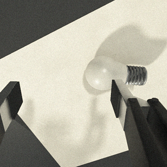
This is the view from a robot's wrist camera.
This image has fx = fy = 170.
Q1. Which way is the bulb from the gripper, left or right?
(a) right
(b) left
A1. (a)

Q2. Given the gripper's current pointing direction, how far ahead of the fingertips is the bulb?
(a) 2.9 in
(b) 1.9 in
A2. (b)

